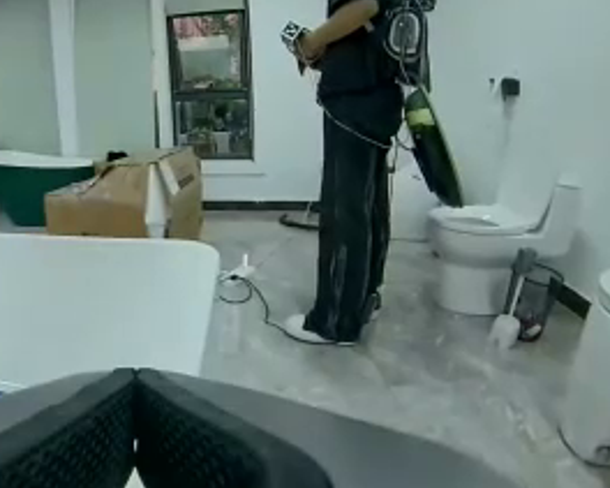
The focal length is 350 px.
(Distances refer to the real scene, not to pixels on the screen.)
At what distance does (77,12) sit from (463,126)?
330.6 centimetres

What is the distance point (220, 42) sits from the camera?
2669mm

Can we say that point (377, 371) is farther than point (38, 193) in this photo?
No

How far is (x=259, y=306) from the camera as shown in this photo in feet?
5.298

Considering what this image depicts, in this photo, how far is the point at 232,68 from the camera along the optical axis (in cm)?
276.4

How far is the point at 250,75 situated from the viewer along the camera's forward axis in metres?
2.750

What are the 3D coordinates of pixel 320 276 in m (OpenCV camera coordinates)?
(0.056, 0.118, 1.361)

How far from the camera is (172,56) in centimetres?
260.9

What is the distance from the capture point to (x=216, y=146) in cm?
296.1

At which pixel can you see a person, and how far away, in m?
(359, 137), 1.205 m

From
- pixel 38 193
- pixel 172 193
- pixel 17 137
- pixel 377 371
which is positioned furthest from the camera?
pixel 17 137

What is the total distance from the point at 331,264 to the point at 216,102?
215.6 centimetres

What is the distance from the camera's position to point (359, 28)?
112.0cm

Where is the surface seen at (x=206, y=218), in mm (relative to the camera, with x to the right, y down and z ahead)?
(-777, -199, 2783)

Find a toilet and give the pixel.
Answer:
(477, 250)

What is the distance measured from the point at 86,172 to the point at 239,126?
4.555 feet

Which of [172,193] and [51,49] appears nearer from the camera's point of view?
[172,193]

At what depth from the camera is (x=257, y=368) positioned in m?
1.232

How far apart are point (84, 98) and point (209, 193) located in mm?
1472
